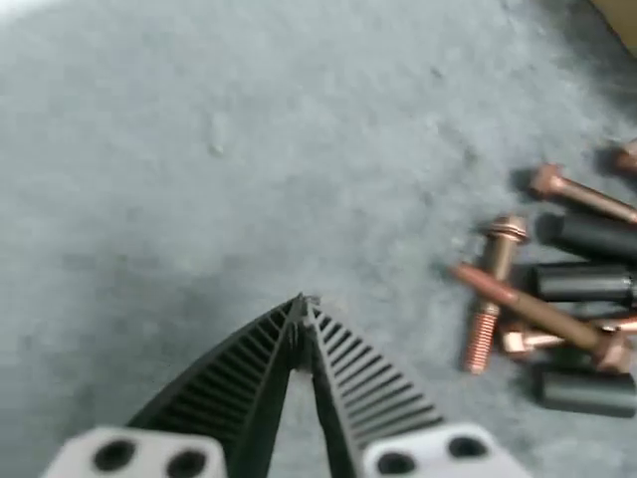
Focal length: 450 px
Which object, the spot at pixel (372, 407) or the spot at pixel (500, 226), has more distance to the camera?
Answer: The spot at pixel (500, 226).
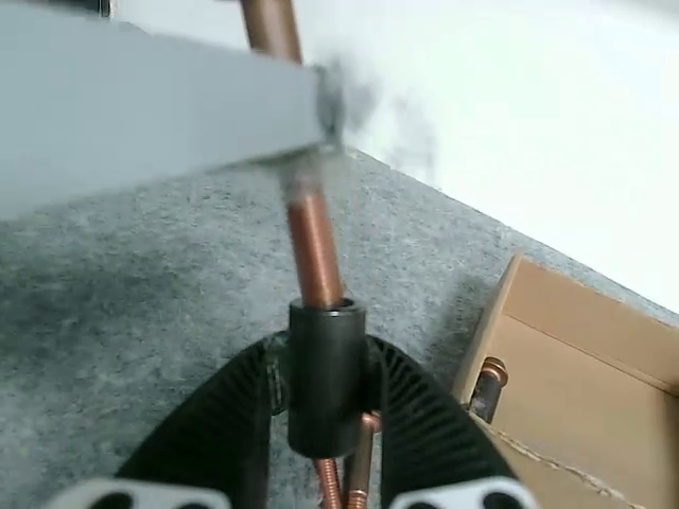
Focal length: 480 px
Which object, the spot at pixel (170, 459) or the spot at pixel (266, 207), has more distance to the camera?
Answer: The spot at pixel (266, 207).
